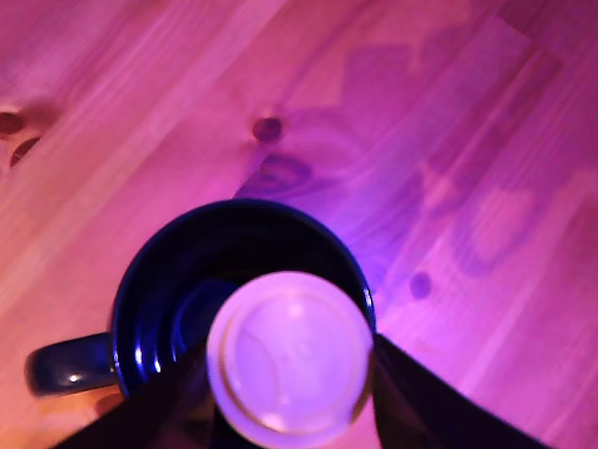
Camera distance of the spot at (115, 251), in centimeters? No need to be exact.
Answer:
approximately 27 cm
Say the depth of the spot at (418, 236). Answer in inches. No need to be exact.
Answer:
approximately 11 in
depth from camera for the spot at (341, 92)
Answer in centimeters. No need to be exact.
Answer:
approximately 30 cm
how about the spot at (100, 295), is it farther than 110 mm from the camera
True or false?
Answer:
true
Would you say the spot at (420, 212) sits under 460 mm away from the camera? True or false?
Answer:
true
